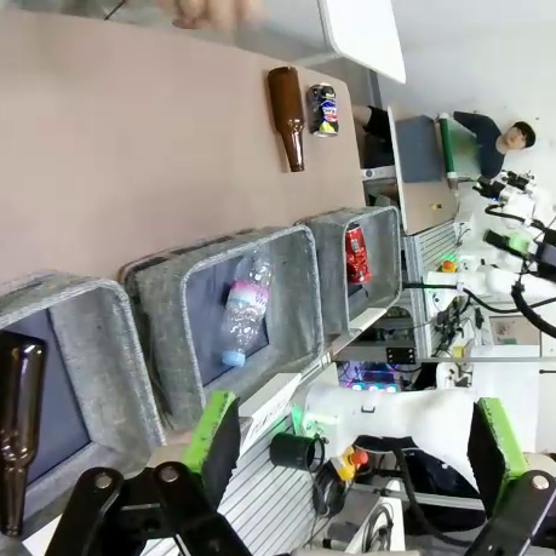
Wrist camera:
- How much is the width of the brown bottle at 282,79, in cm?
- 5.2 centimeters
